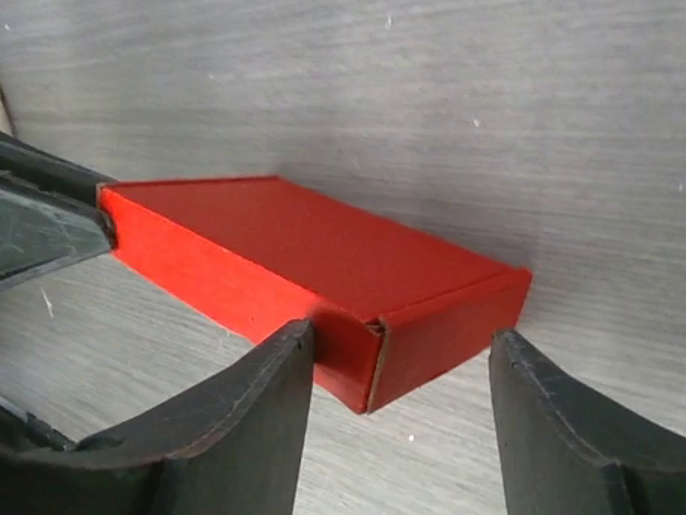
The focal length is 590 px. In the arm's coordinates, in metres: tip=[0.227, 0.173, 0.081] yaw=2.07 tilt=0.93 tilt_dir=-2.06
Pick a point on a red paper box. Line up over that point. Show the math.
Red paper box: at (261, 253)
Spot straight below the gripper: (400, 335)
Gap right in the picture ≈ -0.045 m
Gap up in the picture ≈ 0.018 m
Picture right, in the arm's axes = (cos(yaw), sin(yaw)) = (cos(2.07), sin(2.07)) = (-0.479, 0.878)
Picture up, in the arm's axes = (-sin(yaw), cos(yaw)) = (-0.878, -0.479)
Move = gap right × picture right + gap up × picture up = -0.045 × (-0.479, 0.878) + 0.018 × (-0.878, -0.479) = (0.006, -0.048) m
New position = tip + move = (0.227, 0.173) + (0.006, -0.048) = (0.233, 0.125) m
Length of the move = √(0.006² + (-0.048)²) = 0.048 m
Lined up before the move (within 0.02 m)? 0.048 ≥ 0.02, so no
